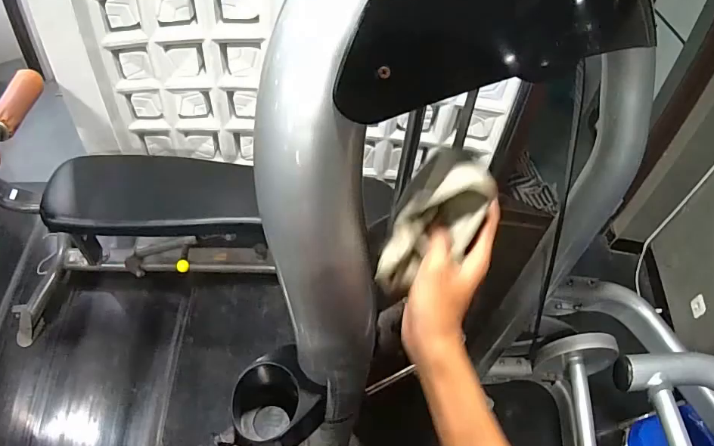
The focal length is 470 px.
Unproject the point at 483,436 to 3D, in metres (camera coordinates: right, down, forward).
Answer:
(0.105, 0.171, 0.340)

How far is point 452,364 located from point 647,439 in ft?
3.366

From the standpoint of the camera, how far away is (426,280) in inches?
14.37

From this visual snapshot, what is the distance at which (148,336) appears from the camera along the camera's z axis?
60.82 inches

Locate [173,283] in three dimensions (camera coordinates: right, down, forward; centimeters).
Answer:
(-69.7, 21.5, 165.5)

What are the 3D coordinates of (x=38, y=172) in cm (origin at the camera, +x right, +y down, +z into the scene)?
(-145.5, -28.6, 177.3)

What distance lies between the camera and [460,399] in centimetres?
35.1

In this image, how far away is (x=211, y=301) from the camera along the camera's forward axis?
5.418 feet

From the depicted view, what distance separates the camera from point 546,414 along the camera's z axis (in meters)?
1.465

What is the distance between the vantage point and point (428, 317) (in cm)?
36.0

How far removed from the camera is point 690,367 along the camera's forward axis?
516 mm

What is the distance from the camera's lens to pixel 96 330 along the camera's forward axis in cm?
155.8

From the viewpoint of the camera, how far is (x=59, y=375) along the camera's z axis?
55.65 inches

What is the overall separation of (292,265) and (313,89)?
158mm
